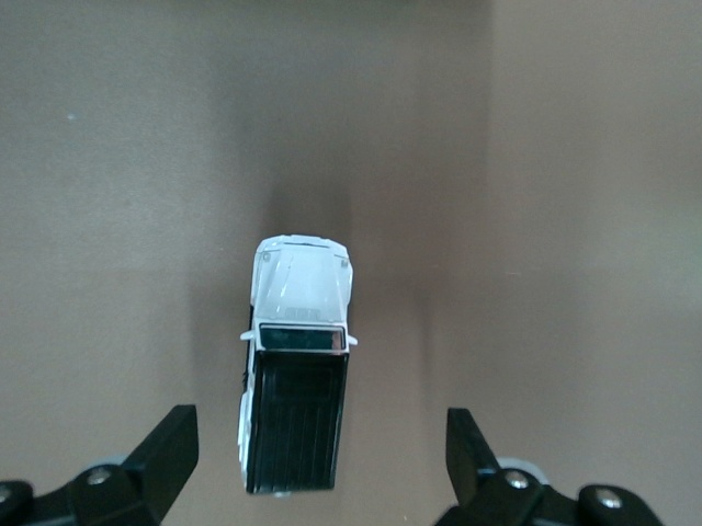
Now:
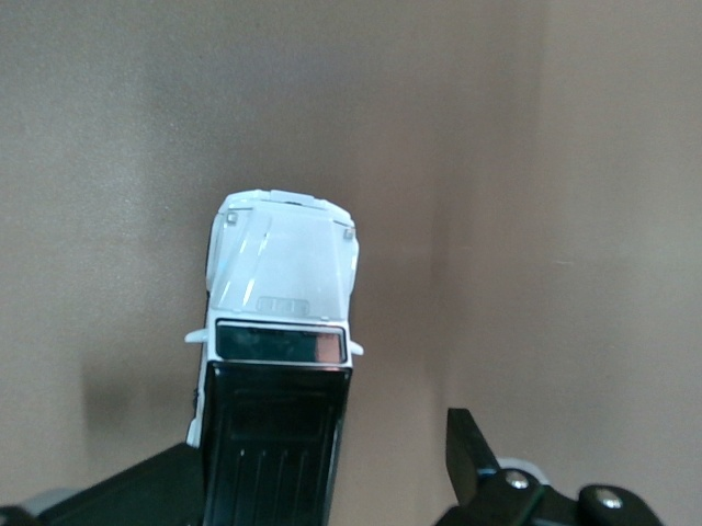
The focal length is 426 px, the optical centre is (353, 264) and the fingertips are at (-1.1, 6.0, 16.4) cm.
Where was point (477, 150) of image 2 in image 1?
[441, 195]
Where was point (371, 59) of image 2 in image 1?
[359, 137]
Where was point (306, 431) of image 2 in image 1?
[320, 395]
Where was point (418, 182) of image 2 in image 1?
[397, 219]
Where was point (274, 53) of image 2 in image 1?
[292, 138]
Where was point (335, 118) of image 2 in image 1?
[335, 179]
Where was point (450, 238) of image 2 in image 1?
[423, 258]
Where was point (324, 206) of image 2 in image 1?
[327, 244]
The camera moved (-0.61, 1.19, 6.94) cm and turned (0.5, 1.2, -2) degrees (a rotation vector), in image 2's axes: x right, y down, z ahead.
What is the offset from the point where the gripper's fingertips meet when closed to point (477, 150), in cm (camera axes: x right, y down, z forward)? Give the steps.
Same point in image 1: (441, 195)
Lens distortion: small
Corrected for the turn = (441, 195) rotated by (-0.5, -1.2, 2) degrees = (434, 202)
Parallax in y = 202 - 150 = 52 px
Pixels from centre = 202 - 264 = -62 px
Depth = (focal length × move down - pixels from centre × move ahead) / parallax = (426 × 1.19 - (-62) × 6.94) / 52 = (506.94 - (-430.28)) / 52 = 937.22 / 52 = 18.0 cm
Right of the camera = (x - centre x) × depth / focal length = (477 - 353) × 18.0 / 426 = 5.2 cm
Down from the camera = (y - centre y) × depth / focal length = (150 - 264) × 18.0 / 426 = -4.8 cm
Offset = (right, down, depth) - fingertips = (5.2, -4.8, 18.0) - (-1.1, 6.0, 16.4) = (6.3, -10.8, 1.6) cm
Would the fingertips close on that exact spot? no
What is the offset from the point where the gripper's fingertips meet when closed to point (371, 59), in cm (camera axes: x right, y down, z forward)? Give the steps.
Same point in image 1: (359, 137)
Lens distortion: small
Corrected for the turn = (359, 137) rotated by (-0.5, -1.2, 2) degrees = (354, 141)
Parallax in y = 141 - 59 = 82 px
Pixels from centre = 141 - 264 = -123 px
Depth = (focal length × move down - pixels from centre × move ahead) / parallax = (426 × 1.19 - (-123) × 6.94) / 82 = (506.94 - (-853.62)) / 82 = 1360.56 / 82 = 16.6 cm
Right of the camera = (x - centre x) × depth / focal length = (371 - 353) × 16.6 / 426 = 0.7 cm
Down from the camera = (y - centre y) × depth / focal length = (59 - 264) × 16.6 / 426 = -8.0 cm
Offset = (right, down, depth) - fingertips = (0.7, -8.0, 16.6) - (-1.1, 6.0, 16.4) = (1.8, -14.0, 0.2) cm
Would the fingertips close on that exact spot? no
